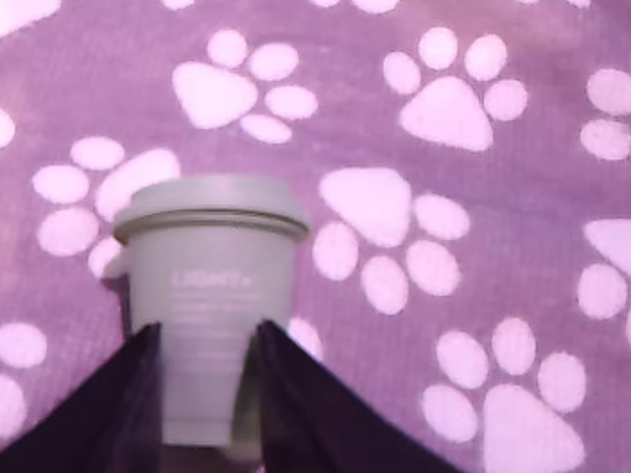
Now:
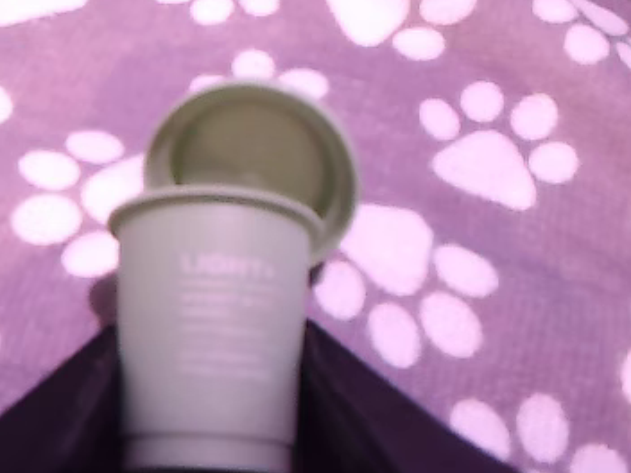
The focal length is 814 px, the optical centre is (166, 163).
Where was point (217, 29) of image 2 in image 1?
[188, 12]
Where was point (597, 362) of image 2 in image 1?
[557, 284]
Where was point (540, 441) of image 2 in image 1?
[512, 358]
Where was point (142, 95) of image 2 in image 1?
[130, 93]
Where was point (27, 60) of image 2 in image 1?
[18, 74]
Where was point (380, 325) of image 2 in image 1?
[372, 278]
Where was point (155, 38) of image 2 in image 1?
[131, 30]
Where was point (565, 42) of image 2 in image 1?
out of view
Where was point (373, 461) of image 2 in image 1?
on the gripper
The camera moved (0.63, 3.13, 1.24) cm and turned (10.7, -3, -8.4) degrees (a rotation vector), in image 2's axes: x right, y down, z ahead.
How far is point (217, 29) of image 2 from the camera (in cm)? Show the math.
In image 1: (188, 12)
Lens distortion: small
With the camera's turn undone = (188, 12) rotated by (-10.7, 3, 8.4) degrees = (241, 173)
Parallax in y = 173 - 29 = 144 px
Pixels from centre = 173 - 163 = 10 px
Depth = (focal length * move down - pixels from centre * move ahead) / parallax = (814 * 3.13 - 10 * 1.24) / 144 = (2547.82 - 12.4) / 144 = 2535.42 / 144 = 17.6 cm
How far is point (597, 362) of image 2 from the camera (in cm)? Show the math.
In image 1: (557, 284)
Lens distortion: small
With the camera's turn undone = (557, 284) rotated by (-10.7, 3, 8.4) degrees = (599, 516)
Parallax in y = 516 - 362 = 154 px
Pixels from centre = 516 - 163 = 353 px
Depth = (focal length * move down - pixels from centre * move ahead) / parallax = (814 * 3.13 - 353 * 1.24) / 154 = (2547.82 - 437.72) / 154 = 2110.1 / 154 = 13.7 cm
